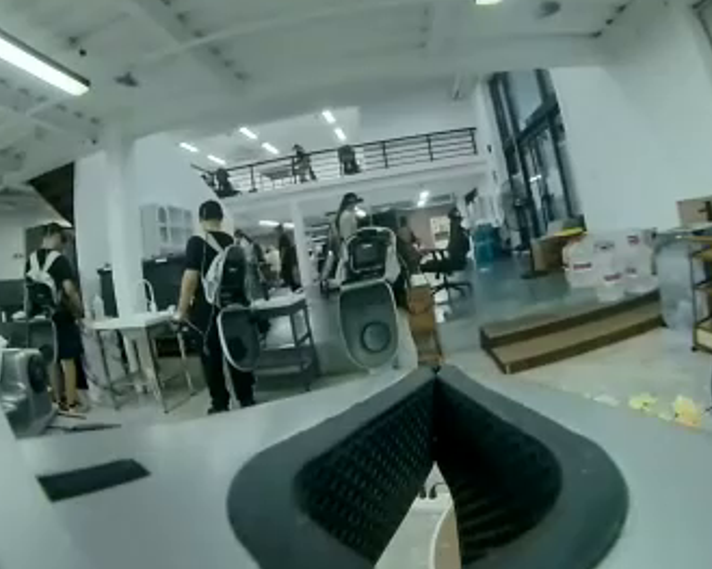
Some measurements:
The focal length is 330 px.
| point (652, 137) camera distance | 197.6 centimeters |
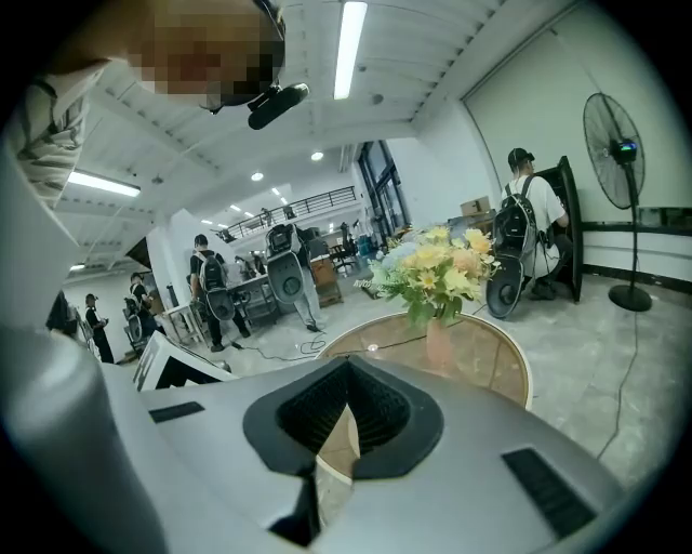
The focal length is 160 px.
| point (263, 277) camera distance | 232.0 centimeters |
